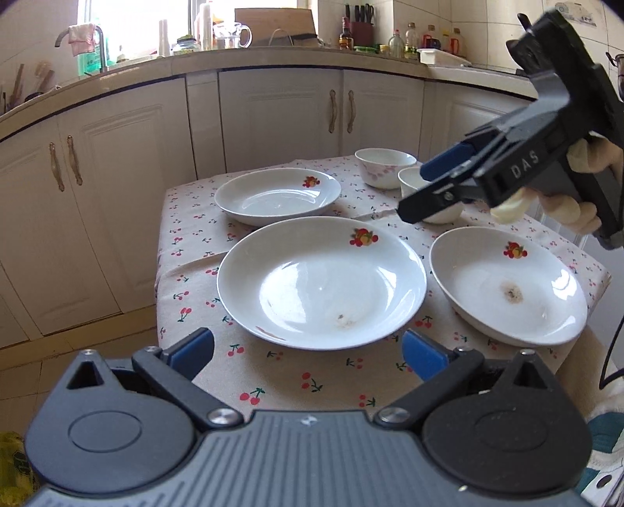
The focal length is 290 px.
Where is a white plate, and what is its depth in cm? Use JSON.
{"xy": [312, 282], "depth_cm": 27.9}
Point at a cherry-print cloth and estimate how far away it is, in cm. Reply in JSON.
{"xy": [250, 374], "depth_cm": 19.8}
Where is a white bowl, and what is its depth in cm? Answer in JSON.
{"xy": [506, 284], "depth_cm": 25.8}
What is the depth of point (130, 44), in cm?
78.8
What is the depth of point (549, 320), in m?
0.206
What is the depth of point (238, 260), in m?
0.270
